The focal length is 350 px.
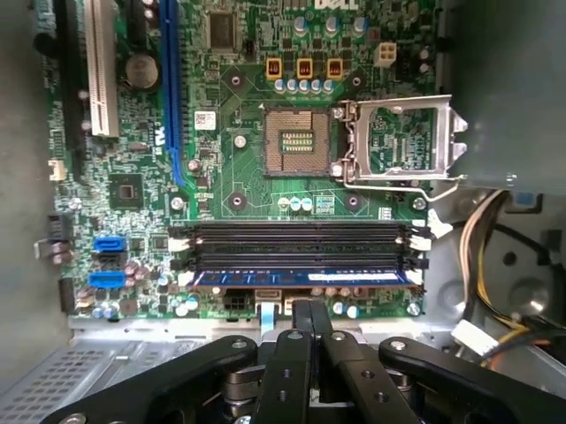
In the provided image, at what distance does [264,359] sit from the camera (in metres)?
0.112

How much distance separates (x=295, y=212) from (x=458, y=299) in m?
0.134

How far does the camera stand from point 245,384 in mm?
105

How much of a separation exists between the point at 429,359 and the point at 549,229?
20.2cm

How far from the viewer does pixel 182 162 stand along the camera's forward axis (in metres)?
0.222

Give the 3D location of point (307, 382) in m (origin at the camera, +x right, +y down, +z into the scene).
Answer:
(0.006, 0.042, 0.088)

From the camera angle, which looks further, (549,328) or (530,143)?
(549,328)

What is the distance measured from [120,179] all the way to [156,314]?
3.69 inches

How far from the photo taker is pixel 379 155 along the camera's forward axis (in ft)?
0.729

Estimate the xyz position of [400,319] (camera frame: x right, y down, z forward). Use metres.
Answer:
(0.083, 0.074, 0.248)

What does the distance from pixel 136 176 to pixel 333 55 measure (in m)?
0.145

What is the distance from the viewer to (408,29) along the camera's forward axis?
0.692 ft

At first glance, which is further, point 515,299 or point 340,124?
point 515,299

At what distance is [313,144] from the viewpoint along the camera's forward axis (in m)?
0.220

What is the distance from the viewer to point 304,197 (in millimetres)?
226

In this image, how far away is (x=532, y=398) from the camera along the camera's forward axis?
0.081 m

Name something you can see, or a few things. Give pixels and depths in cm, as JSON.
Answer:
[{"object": "thin bluish ram stick", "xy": [300, 277], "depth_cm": 21.3}]

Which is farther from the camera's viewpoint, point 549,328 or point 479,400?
point 549,328
